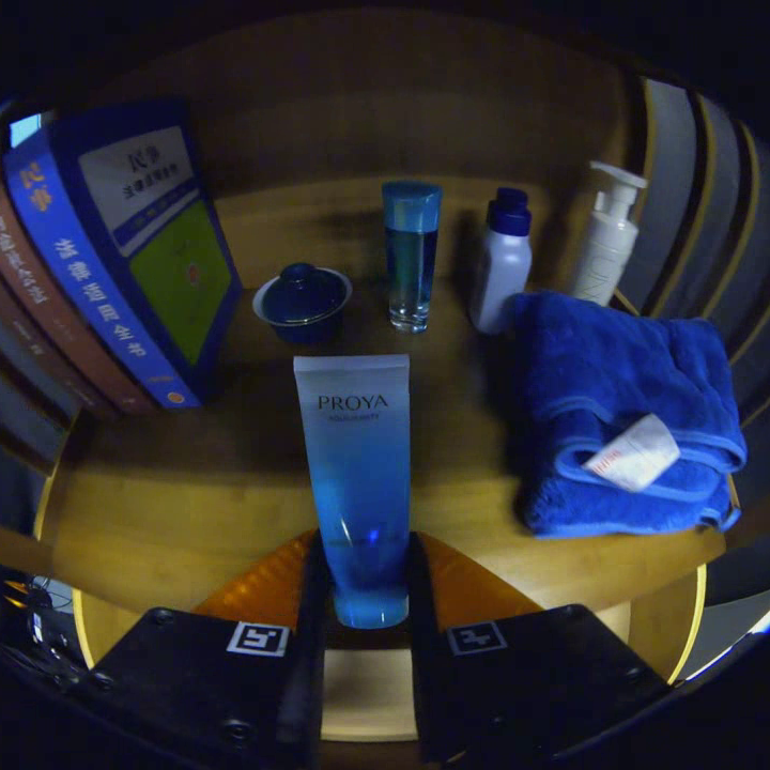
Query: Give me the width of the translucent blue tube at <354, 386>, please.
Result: Something like 3.1cm.
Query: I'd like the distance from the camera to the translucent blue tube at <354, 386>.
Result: Looks like 9.7cm.
